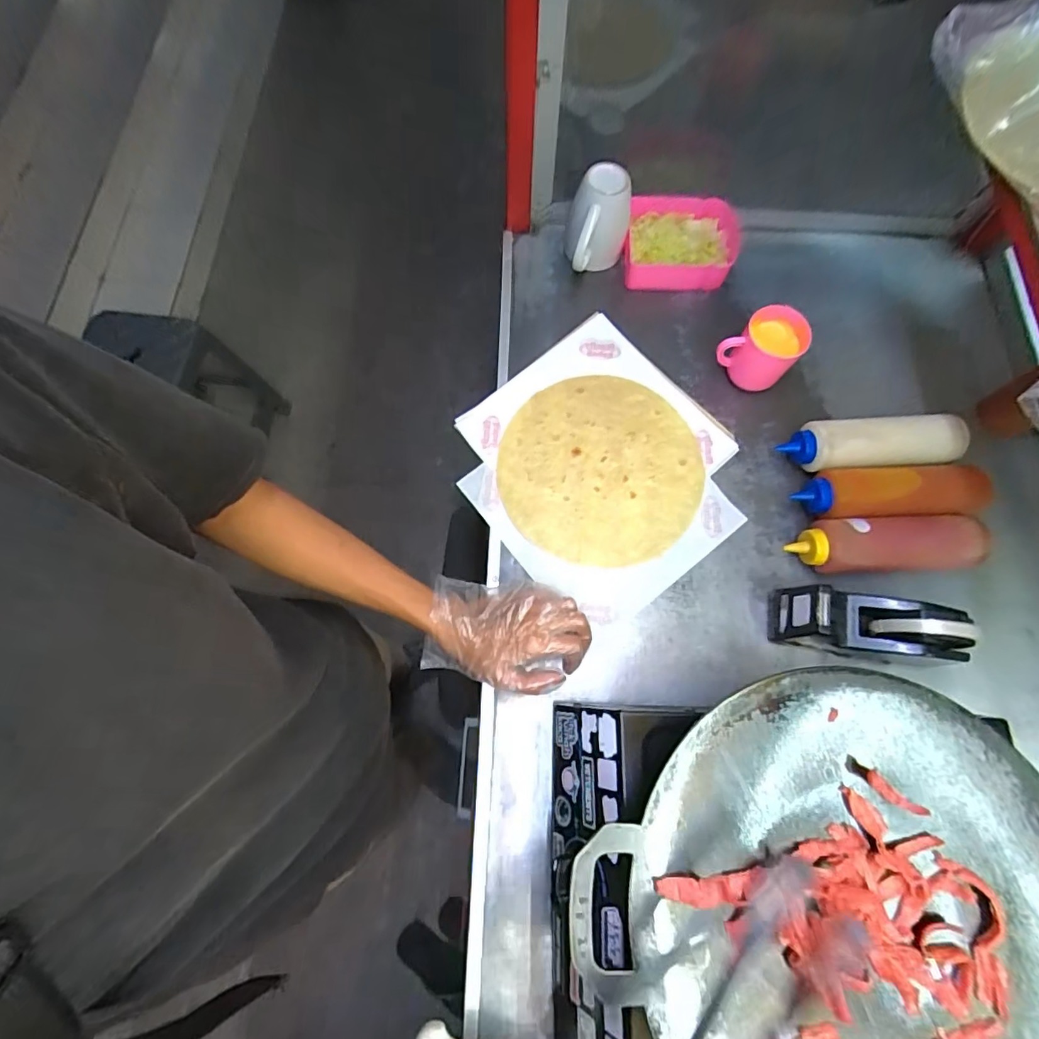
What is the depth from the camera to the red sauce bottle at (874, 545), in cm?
57.5
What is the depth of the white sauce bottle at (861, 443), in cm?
60.9
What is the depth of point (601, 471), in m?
0.618
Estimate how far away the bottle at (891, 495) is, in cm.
59.7
